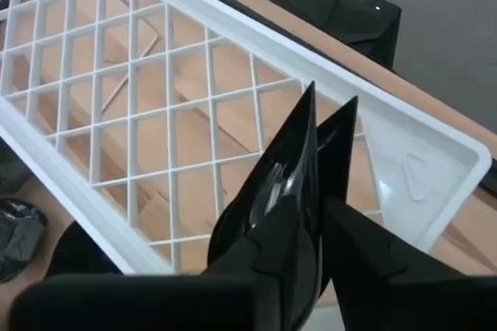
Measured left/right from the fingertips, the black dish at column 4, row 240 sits 11.6 inches to the left.
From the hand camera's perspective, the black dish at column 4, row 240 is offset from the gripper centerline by 5.6 inches down.
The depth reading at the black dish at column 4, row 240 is 13.0 inches.
